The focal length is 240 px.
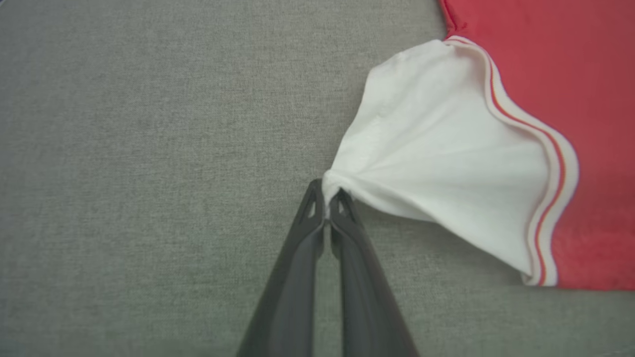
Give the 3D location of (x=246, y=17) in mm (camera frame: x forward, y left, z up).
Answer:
(171, 50, 109)

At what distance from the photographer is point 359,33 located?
0.165 m

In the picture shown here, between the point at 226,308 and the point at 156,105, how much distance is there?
0.395 ft

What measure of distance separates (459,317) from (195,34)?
0.230 meters

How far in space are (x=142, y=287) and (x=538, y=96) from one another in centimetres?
25.1

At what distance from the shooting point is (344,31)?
0.165m

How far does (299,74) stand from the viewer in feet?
0.497

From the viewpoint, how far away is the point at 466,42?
159 millimetres

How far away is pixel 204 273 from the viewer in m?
0.114

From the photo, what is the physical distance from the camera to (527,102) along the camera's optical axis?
0.148 metres

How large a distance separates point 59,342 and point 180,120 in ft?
0.404

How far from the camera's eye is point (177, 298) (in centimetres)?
11.0

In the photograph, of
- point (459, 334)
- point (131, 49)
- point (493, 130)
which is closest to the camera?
point (459, 334)

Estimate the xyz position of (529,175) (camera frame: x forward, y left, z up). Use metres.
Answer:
(0.122, -0.110, -0.004)

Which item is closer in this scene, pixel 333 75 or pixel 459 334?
pixel 459 334

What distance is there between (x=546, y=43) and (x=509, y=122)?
9.0 centimetres

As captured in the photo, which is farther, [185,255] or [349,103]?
[349,103]

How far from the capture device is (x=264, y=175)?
0.423ft

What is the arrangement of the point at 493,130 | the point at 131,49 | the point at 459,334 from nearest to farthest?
the point at 459,334
the point at 493,130
the point at 131,49

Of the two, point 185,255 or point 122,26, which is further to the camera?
point 122,26

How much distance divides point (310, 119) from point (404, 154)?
0.055m

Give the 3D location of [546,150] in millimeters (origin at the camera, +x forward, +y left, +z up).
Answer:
(128, -125, 10)

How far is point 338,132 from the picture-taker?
13.8 cm
